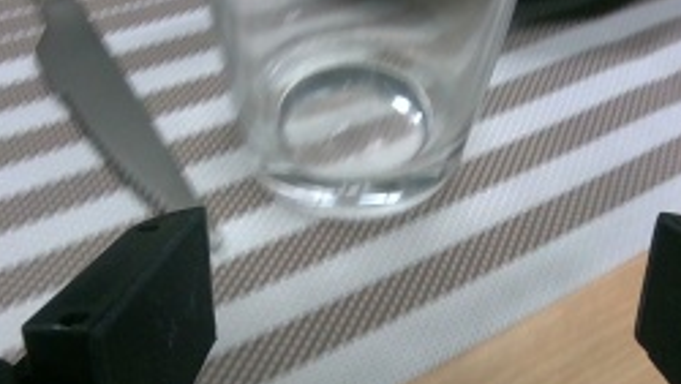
* **the point at (x=320, y=83) depth value:** 19 cm
* **the point at (x=415, y=249) depth value:** 15 cm
* **the point at (x=341, y=80) depth value:** 19 cm
* **the point at (x=156, y=254) depth value:** 8 cm
